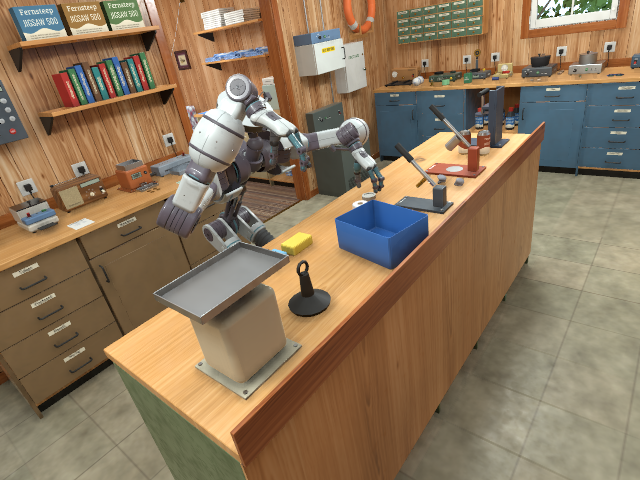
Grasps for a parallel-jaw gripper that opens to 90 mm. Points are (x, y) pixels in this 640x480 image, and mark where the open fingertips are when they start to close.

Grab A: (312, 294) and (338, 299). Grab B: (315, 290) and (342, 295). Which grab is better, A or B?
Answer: A

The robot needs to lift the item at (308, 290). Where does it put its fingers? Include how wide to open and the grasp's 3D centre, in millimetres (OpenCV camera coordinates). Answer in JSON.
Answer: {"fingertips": [[289, 275], [312, 271]], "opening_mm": 66, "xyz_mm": [-53, 94, 1145]}

